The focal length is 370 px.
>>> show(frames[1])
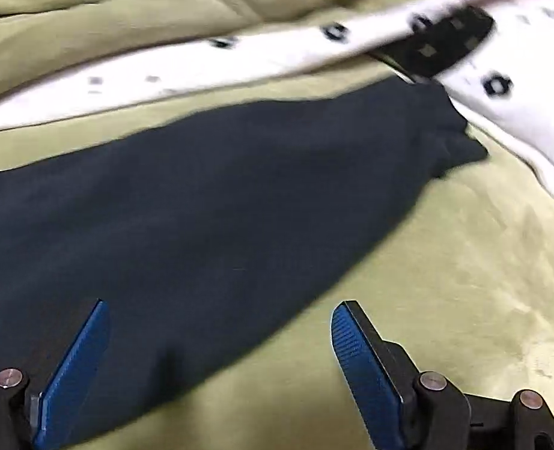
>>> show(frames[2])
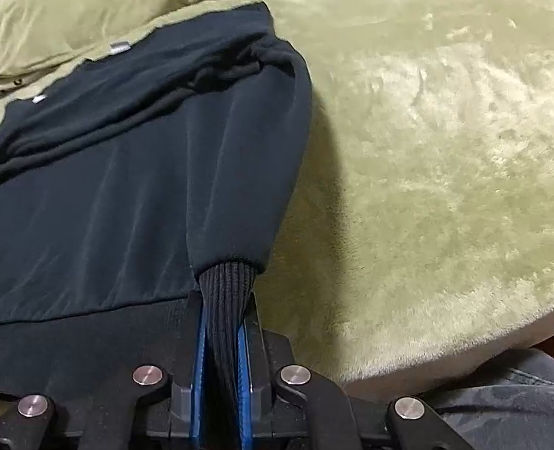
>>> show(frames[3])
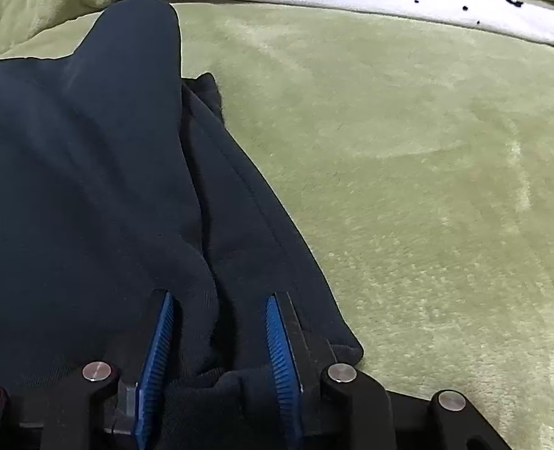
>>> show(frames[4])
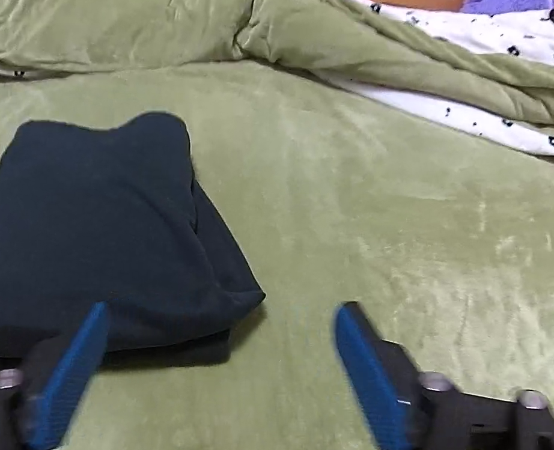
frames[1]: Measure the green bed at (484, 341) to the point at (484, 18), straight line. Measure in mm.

approx 325 mm

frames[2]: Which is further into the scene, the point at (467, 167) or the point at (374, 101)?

The point at (374, 101), by depth.

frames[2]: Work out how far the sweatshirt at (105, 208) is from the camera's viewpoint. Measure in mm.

About 283 mm.

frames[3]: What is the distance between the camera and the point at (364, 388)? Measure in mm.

It's roughly 76 mm from the lens.

